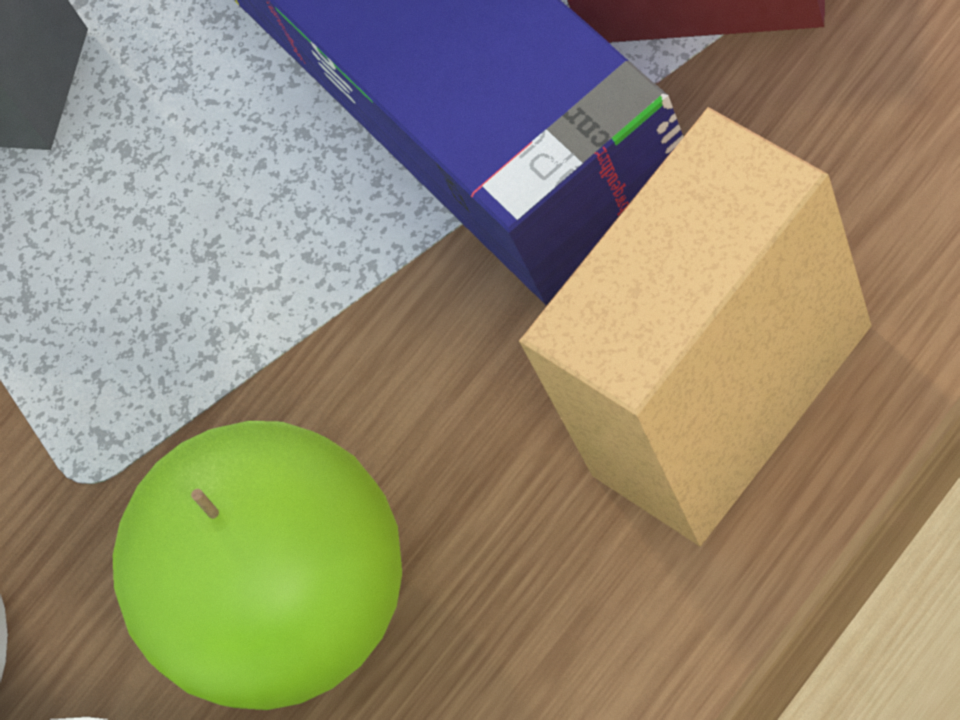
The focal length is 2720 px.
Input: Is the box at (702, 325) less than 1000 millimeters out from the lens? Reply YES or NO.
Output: YES.
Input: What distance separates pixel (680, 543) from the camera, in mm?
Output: About 603 millimeters.
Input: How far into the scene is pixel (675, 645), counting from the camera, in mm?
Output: About 593 millimeters.
